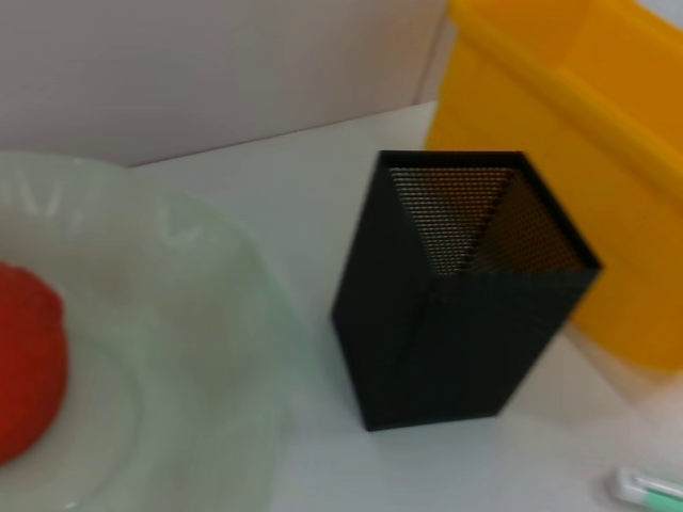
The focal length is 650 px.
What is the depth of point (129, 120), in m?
0.38
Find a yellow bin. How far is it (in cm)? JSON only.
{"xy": [601, 146], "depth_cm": 31.7}
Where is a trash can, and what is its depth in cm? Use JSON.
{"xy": [418, 306], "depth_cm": 24.2}
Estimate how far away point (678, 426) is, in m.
0.35
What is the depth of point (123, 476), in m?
0.27
